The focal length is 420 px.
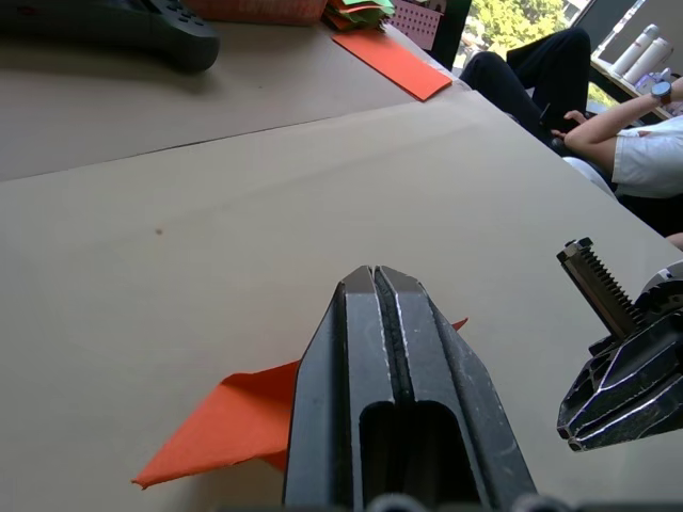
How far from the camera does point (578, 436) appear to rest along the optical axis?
129mm

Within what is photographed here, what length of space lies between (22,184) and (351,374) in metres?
0.229

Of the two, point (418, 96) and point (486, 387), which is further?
point (418, 96)

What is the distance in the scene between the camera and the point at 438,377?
6.2cm

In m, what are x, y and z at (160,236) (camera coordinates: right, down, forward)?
(-0.097, -0.009, 0.227)

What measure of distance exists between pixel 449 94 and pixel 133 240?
546 mm

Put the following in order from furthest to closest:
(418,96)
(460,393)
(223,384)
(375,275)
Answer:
(418,96) > (223,384) > (375,275) > (460,393)

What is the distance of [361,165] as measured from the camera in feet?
1.222

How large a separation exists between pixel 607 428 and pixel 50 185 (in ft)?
0.877

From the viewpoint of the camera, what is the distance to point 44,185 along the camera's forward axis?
21.7cm

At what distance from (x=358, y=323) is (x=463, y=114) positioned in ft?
1.931

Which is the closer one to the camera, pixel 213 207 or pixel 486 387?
pixel 486 387

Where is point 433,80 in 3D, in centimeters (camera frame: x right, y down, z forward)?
(13.4, -25.1, 60.9)

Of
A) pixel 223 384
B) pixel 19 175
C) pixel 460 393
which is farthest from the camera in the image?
pixel 19 175

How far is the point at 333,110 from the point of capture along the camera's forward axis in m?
0.425

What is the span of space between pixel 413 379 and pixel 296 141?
317 mm

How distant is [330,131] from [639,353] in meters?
0.308

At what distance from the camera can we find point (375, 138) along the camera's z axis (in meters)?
0.421

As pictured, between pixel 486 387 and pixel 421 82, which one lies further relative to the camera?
pixel 421 82

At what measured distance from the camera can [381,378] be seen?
61 mm

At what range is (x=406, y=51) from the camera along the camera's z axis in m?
0.657

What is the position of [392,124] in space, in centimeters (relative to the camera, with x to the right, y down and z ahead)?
(5.6, -14.3, 46.6)

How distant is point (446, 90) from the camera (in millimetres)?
643
